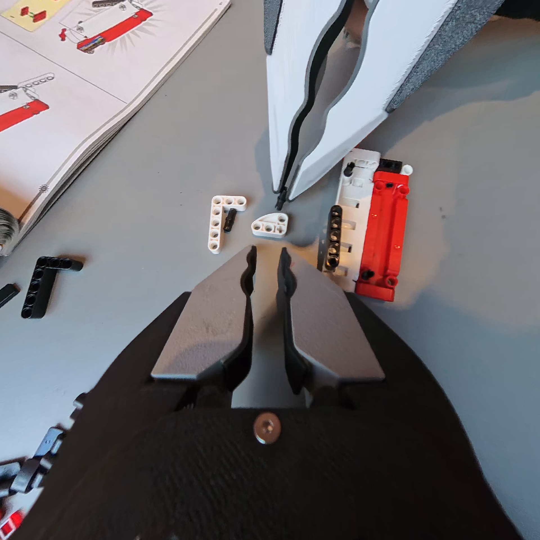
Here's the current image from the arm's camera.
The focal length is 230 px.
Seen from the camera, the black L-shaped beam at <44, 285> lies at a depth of 0.14 meters.
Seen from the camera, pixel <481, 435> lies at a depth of 0.13 meters.
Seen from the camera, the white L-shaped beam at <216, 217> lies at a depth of 0.15 meters.
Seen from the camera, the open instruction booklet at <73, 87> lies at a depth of 0.18 meters.
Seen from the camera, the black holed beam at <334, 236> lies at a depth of 0.14 meters.
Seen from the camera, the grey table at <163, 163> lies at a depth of 0.17 meters.
